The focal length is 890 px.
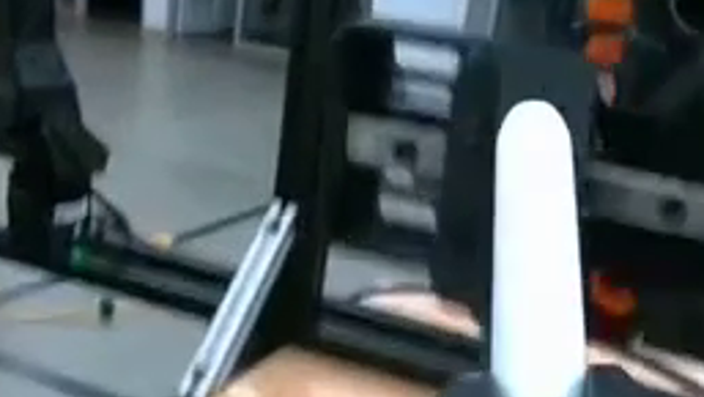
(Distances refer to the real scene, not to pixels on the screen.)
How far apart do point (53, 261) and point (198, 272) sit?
0.391 feet

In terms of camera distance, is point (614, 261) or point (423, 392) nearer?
point (614, 261)

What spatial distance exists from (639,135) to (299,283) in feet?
1.566

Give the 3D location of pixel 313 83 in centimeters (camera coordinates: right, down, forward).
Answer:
(-2.4, -7.7, 61.4)

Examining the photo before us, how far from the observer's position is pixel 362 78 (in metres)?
0.214

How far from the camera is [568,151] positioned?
12.8cm

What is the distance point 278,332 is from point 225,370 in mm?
69

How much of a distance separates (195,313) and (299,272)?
0.331ft

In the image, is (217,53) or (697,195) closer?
(697,195)

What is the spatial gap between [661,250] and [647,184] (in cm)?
1.7

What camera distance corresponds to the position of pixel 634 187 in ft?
0.599

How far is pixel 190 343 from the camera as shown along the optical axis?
8.195ft

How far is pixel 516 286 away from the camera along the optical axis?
0.367ft

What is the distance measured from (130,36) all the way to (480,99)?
5.602m

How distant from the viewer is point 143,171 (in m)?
3.835

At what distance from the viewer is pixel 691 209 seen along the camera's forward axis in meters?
0.180

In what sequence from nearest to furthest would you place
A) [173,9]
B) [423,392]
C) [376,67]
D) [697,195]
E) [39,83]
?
1. [697,195]
2. [376,67]
3. [423,392]
4. [39,83]
5. [173,9]

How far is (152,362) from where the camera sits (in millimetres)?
2363

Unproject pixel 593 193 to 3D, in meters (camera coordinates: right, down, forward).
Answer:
(0.052, -0.001, 0.188)

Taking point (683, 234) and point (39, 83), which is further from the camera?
point (39, 83)

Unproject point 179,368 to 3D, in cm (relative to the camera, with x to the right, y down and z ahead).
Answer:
(-44.3, 44.4, 234.2)

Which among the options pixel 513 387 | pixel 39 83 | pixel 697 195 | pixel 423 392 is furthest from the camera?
pixel 39 83

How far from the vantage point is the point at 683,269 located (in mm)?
189
